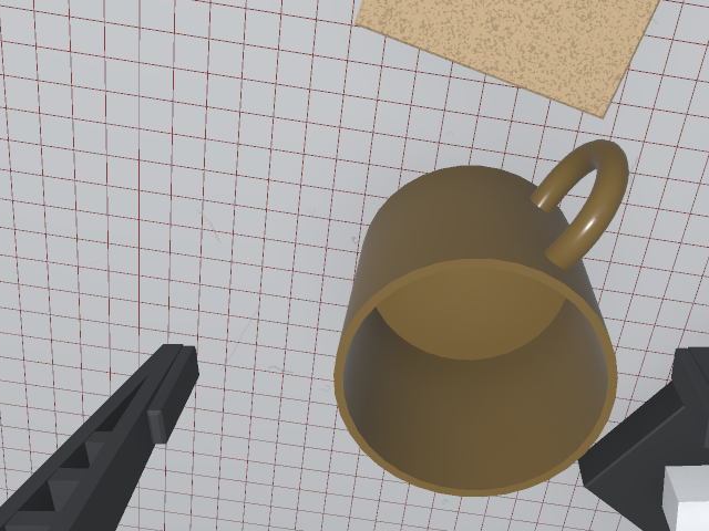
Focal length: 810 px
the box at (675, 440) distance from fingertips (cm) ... 24.7
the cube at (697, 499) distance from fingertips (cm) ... 24.4
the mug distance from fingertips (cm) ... 21.7
